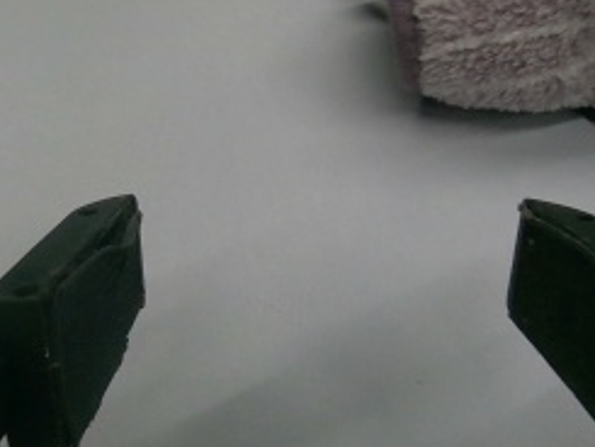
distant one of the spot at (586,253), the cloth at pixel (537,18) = the cloth at pixel (537,18)
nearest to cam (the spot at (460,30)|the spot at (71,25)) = the spot at (460,30)
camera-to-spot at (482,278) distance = 14cm
